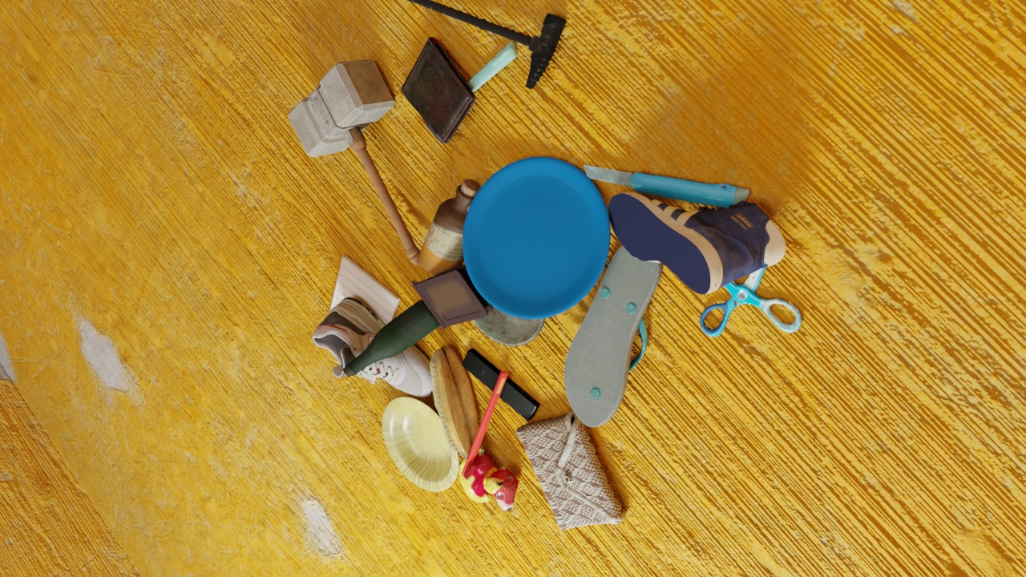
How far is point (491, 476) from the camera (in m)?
1.220
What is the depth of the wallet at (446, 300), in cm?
112.6
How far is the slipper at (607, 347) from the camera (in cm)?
101.9
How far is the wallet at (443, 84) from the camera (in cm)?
107.1
